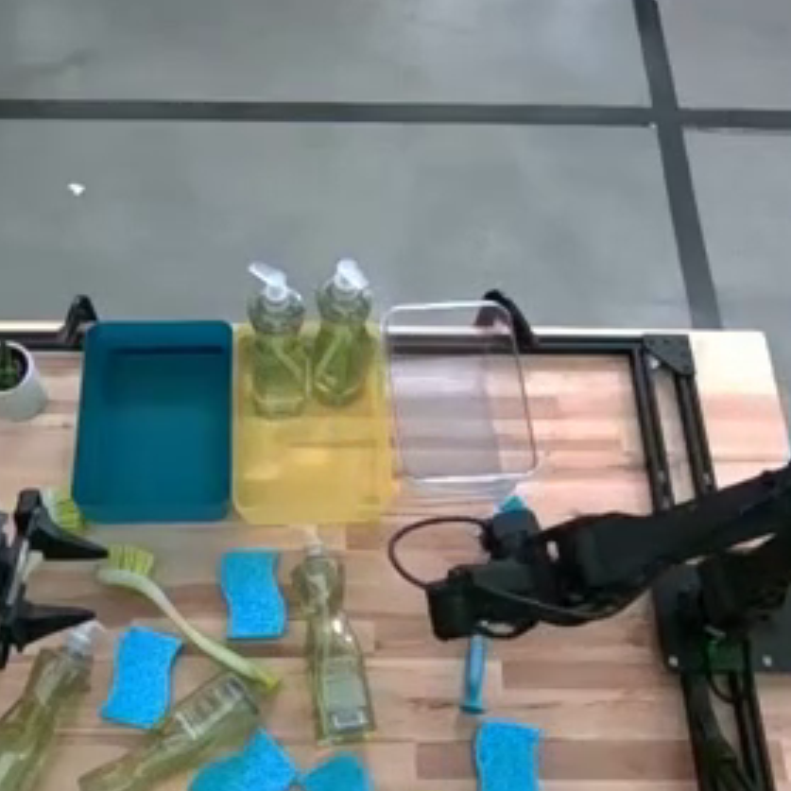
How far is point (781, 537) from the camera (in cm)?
83.3
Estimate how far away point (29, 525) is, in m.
0.92
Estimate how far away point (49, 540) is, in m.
0.91
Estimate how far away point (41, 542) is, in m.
0.91
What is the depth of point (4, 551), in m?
0.88
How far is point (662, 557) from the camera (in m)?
0.73
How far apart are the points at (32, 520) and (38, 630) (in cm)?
11.9
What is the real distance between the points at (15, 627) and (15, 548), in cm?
9.9
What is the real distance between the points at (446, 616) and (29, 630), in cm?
40.9
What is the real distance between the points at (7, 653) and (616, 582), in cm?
55.8
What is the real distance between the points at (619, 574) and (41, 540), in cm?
54.7
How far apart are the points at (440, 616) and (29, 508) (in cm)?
42.6
